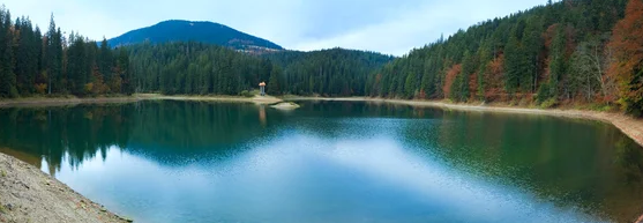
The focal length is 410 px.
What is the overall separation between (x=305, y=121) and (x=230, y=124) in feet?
29.3

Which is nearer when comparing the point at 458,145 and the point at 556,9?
the point at 458,145

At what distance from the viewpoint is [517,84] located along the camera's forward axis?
2703 inches

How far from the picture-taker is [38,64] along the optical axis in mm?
69457

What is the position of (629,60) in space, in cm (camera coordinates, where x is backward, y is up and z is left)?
(-3125, 397, -2409)

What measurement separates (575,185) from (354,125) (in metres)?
28.7

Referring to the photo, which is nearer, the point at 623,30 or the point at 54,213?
the point at 54,213

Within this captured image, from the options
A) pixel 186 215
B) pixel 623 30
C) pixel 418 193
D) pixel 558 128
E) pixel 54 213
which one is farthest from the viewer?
pixel 558 128

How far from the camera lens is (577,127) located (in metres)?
38.7

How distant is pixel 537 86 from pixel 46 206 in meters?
70.5

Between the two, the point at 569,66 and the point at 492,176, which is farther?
the point at 569,66

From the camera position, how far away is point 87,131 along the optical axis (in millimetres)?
34734

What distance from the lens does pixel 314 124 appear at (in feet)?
150

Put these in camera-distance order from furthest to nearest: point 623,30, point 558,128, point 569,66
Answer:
point 569,66 > point 558,128 > point 623,30

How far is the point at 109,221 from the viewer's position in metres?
11.5

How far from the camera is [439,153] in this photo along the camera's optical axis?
2550 centimetres

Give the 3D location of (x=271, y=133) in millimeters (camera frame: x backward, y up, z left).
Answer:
(-35953, -1943, 4381)

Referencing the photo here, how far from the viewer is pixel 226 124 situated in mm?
44393

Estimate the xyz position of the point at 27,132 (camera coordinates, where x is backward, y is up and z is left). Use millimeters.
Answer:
(-31669, -1606, 22730)

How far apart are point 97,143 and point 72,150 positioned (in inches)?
134

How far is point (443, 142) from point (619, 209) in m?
16.4

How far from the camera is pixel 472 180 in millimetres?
18287

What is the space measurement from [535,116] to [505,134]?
23.8 metres
